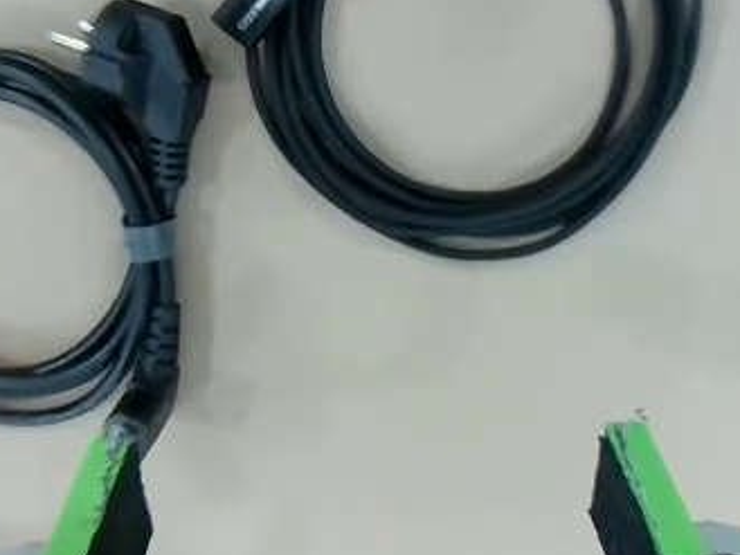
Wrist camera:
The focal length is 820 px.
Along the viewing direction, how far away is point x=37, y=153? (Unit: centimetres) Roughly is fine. 29 centimeters
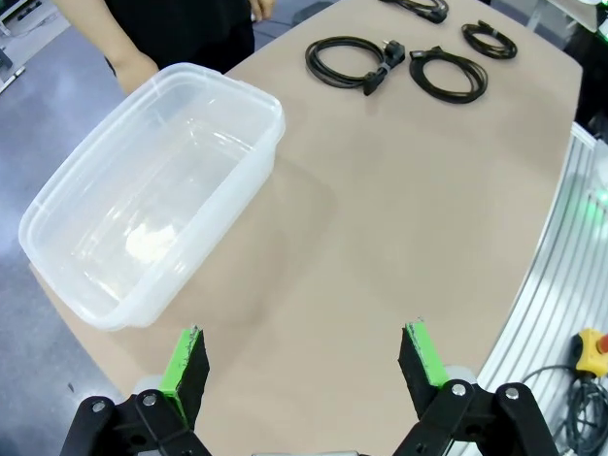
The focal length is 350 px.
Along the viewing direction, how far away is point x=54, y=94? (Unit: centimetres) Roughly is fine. 189 centimeters
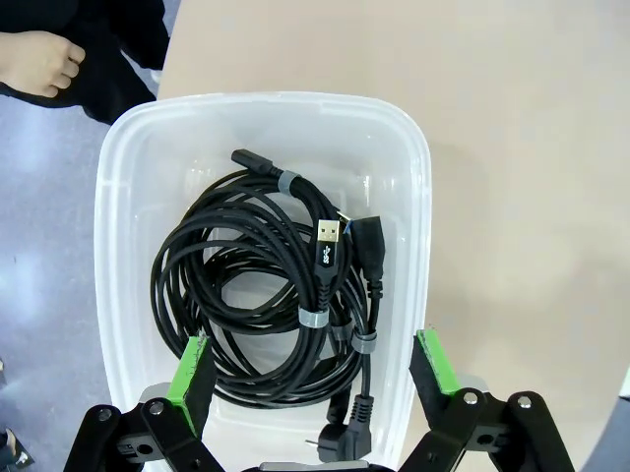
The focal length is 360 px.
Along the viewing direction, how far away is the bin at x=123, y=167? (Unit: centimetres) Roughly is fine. 22 centimeters
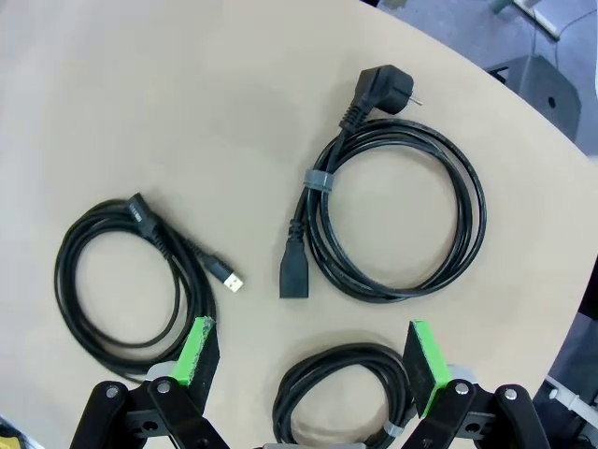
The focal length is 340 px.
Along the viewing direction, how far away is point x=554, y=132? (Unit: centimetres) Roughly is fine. 28 centimeters
